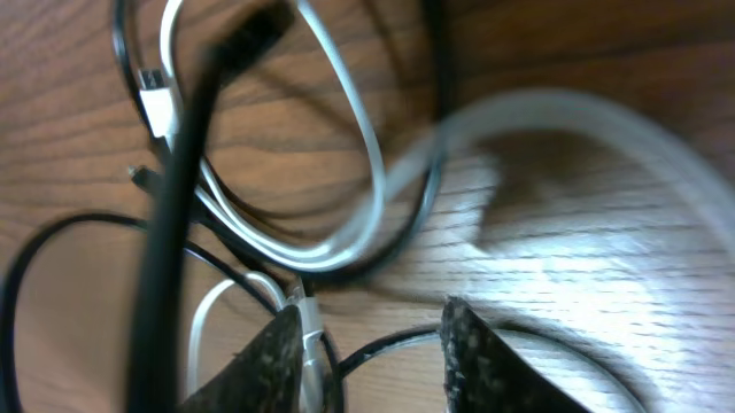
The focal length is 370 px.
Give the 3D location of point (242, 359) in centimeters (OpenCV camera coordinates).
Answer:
(-2.2, 2.8, 6.7)

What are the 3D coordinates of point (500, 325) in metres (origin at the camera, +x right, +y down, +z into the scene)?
(0.043, 0.038, 0.118)

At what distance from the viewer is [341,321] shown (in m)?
0.15

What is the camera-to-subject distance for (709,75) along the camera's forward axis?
71 mm

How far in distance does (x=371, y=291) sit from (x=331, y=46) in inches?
3.30

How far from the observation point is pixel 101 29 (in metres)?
0.14

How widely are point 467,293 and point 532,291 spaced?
0.063ft

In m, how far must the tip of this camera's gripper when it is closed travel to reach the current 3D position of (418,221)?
0.04

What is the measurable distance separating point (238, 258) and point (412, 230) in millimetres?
87

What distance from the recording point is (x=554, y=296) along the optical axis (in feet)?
0.34

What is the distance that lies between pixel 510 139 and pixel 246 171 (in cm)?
9.2

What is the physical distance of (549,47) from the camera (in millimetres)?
80

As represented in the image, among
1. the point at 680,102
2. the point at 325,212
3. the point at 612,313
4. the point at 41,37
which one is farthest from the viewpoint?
the point at 41,37

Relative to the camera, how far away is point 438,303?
125mm

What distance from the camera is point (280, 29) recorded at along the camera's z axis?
10.6cm

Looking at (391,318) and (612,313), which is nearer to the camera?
(612,313)

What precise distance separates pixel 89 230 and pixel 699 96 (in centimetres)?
27.5

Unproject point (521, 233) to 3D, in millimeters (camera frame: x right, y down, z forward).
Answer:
(43, 8, 101)

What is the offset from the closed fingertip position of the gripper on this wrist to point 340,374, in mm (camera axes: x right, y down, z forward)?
(-10, 40, 69)

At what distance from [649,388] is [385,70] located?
0.12 meters

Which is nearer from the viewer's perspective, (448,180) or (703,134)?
(703,134)

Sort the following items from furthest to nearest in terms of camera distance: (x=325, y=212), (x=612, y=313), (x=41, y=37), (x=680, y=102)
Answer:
(x=41, y=37) > (x=325, y=212) > (x=612, y=313) > (x=680, y=102)

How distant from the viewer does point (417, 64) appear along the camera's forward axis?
0.308ft

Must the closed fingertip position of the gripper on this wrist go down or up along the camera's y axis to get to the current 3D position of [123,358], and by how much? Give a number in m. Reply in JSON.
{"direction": "down", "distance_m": 0.087}

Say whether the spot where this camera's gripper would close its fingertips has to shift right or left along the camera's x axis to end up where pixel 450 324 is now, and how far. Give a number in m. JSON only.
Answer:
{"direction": "right", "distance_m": 0.019}

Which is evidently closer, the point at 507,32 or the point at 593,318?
the point at 507,32

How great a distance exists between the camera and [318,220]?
13.3 centimetres
